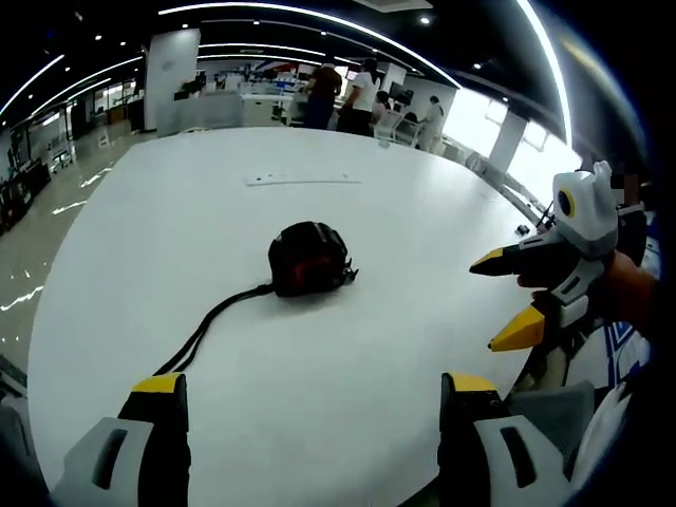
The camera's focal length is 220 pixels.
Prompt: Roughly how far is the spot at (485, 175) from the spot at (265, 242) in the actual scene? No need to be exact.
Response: It comes to 542 cm.

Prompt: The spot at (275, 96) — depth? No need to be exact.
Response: I'd estimate 242 cm.

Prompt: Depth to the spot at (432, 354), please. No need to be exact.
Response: 25 cm.

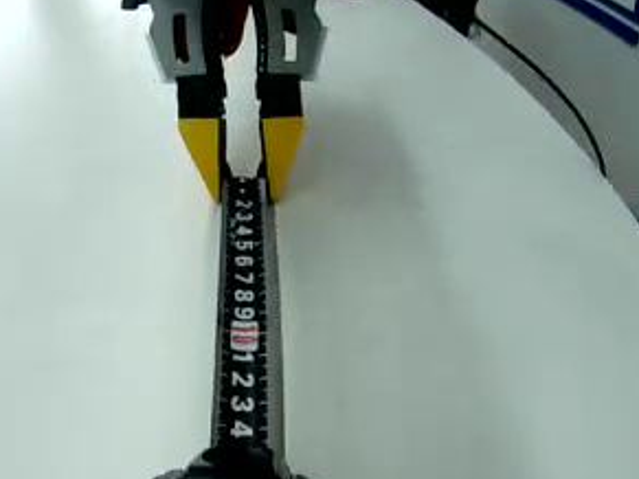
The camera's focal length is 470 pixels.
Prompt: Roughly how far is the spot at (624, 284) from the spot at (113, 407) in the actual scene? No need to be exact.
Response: It comes to 29 cm.

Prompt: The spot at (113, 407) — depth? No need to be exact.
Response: I'd estimate 16 cm.

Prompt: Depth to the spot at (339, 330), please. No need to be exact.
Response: 20 cm.

